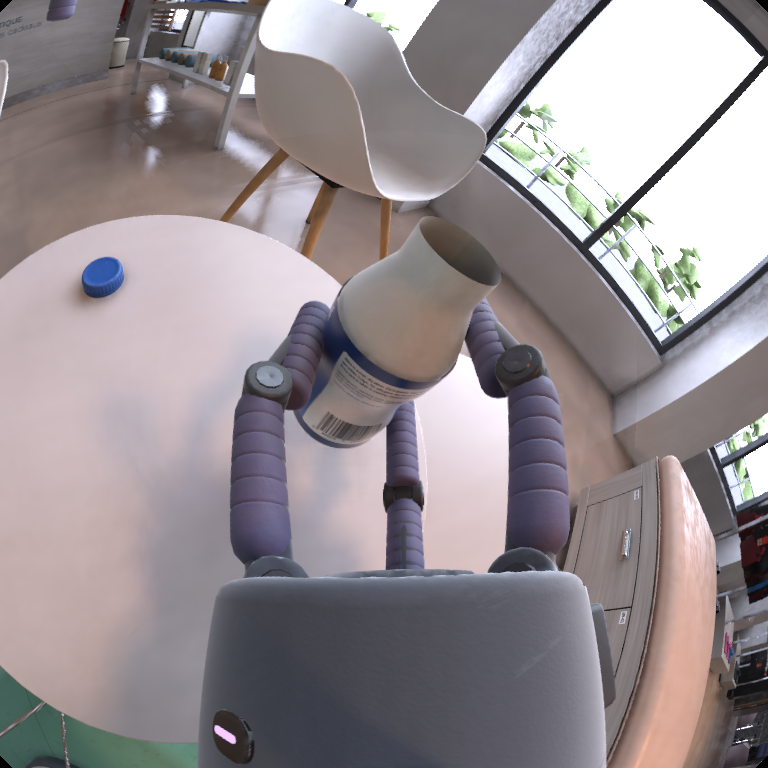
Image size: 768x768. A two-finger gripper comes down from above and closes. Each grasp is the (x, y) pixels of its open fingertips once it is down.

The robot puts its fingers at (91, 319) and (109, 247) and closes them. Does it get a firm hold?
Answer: Yes

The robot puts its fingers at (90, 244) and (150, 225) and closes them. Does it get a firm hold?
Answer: No

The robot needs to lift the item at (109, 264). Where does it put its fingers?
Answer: [[69, 293], [137, 268]]

